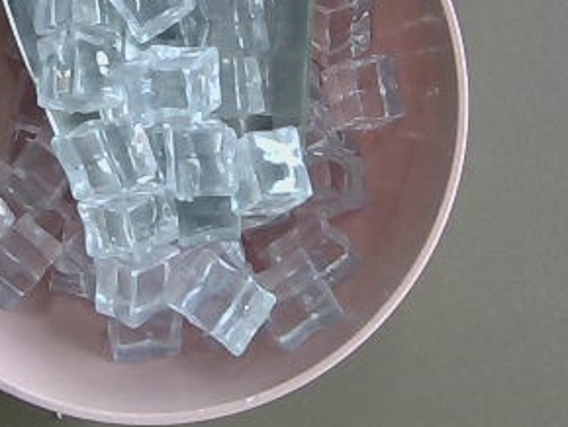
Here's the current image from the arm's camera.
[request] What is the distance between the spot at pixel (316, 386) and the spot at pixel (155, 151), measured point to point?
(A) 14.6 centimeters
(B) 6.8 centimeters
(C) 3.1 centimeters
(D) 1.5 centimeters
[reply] (A) 14.6 centimeters
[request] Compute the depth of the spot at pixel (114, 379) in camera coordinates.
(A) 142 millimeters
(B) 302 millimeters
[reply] (B) 302 millimeters
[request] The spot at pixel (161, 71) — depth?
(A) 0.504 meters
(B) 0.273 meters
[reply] (B) 0.273 meters
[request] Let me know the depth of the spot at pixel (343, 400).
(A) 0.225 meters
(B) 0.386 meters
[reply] (B) 0.386 meters
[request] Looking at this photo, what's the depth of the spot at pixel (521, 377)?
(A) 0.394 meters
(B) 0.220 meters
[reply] (A) 0.394 meters
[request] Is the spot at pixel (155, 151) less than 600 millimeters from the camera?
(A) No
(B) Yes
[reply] (B) Yes
